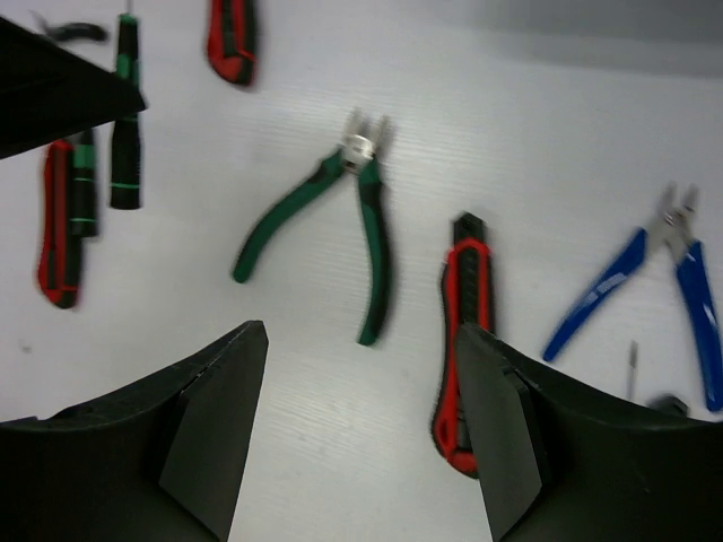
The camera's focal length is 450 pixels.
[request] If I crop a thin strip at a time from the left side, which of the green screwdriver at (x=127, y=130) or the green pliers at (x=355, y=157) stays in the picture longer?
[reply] the green pliers
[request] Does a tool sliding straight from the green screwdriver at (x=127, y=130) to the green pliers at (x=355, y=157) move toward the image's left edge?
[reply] no
